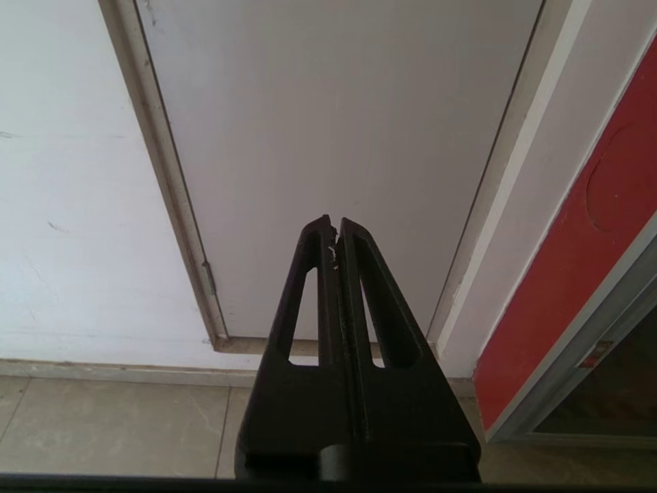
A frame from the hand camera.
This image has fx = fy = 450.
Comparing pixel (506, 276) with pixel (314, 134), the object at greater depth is pixel (506, 276).
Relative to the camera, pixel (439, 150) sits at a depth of 700 millimetres.
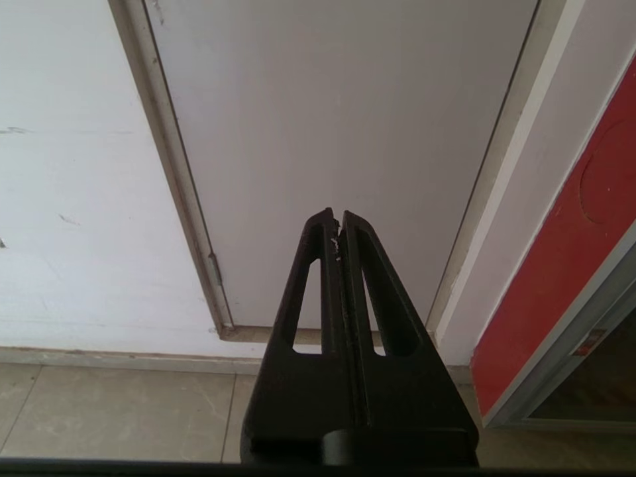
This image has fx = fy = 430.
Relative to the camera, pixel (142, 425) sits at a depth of 1126 millimetres.
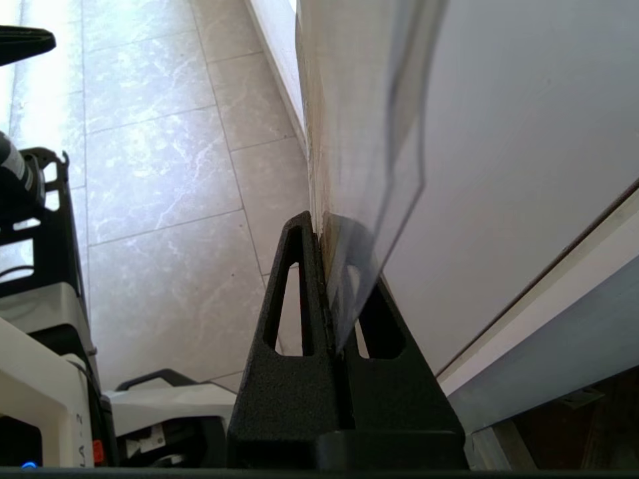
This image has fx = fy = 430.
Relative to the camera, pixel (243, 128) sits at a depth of 1790 millimetres.
